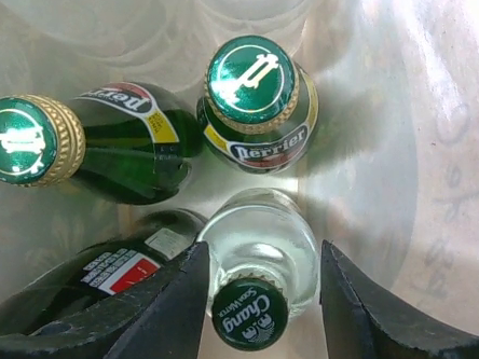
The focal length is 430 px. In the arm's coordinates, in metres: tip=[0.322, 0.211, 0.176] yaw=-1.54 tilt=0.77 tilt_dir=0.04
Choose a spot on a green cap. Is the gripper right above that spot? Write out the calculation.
Green cap: at (249, 306)
Going straight down, the gripper lands at: (266, 239)
Error right in the picture ≈ -0.005 m
Error up in the picture ≈ -0.018 m
Picture right, in the arm's axes = (cos(yaw), sin(yaw)) = (cos(-1.54), sin(-1.54)) = (0.031, -1.000)
Picture up, in the arm's axes = (-sin(yaw), cos(yaw)) = (1.000, 0.031)
Move = error right × picture right + error up × picture up = -0.005 × (0.031, -1.000) + (-0.018) × (1.000, 0.031) = (-0.018, 0.004) m
Goal = tip + move = (0.322, 0.211) + (-0.018, 0.004) = (0.304, 0.215) m
Distance to move = √((-0.018)² + 0.004²) = 0.018 m
Lined up (within 0.02 m)? 0.018 < 0.02, so yes
